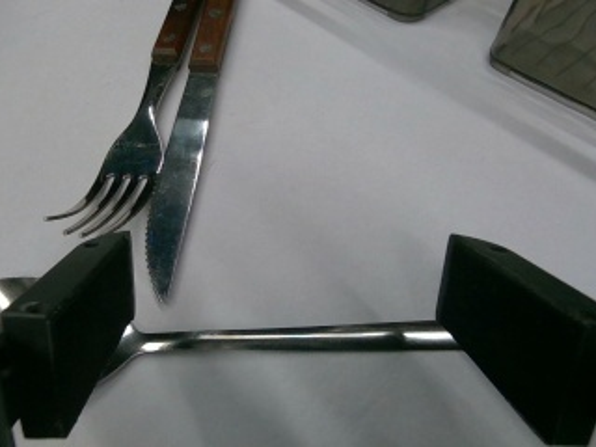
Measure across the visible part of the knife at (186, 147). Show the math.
Physical size ≈ 1.4 cm
Endpoints: (167, 143), (202, 151)
Apparent size = sqrt((202 - 167)^2 + (151 - 143)^2) = 36 px
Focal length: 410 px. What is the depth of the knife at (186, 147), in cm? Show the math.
Distance from the camera = focal length * physical size / apparent size = 410 * 1.4 / 36 = 15.9 cm
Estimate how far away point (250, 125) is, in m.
0.165
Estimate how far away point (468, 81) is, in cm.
17.4
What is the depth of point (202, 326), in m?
0.120
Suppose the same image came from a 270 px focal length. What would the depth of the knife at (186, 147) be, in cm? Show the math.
Distance from the camera = focal length * physical size / apparent size = 270 * 1.4 / 36 = 10.5 cm
